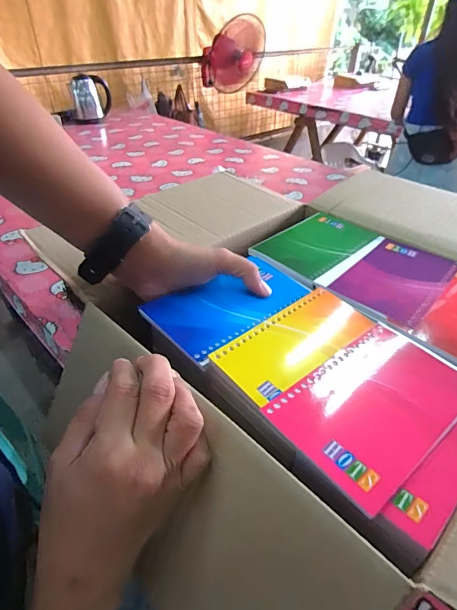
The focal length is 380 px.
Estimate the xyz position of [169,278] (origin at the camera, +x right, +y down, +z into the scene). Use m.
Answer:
(-0.050, -0.022, 0.321)

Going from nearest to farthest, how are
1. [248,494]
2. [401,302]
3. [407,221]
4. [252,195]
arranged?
[248,494], [401,302], [407,221], [252,195]

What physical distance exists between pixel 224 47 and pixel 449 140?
141.7 cm

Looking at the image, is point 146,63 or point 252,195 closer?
point 252,195

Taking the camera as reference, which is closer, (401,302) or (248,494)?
(248,494)

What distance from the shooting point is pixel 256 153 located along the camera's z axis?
5.305ft

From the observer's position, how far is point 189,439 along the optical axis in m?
0.212

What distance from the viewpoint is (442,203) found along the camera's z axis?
0.455 m

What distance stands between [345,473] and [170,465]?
0.312 feet

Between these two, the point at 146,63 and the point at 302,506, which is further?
the point at 146,63

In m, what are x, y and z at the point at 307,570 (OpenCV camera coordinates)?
(0.041, 0.138, 0.197)

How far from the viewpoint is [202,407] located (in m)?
0.234

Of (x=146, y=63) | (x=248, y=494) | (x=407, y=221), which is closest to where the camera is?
(x=248, y=494)

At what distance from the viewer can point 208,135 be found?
70.73 inches

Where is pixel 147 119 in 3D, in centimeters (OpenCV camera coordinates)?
(-44.0, -101.0, 206.1)

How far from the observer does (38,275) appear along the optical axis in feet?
2.849

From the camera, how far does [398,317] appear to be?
0.311 meters

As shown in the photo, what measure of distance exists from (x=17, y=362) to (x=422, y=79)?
2.270 m

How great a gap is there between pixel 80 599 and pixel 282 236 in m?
0.341

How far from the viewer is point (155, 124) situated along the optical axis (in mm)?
1951

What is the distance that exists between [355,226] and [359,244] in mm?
42

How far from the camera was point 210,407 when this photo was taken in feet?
0.764

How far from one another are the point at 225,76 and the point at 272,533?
9.148ft
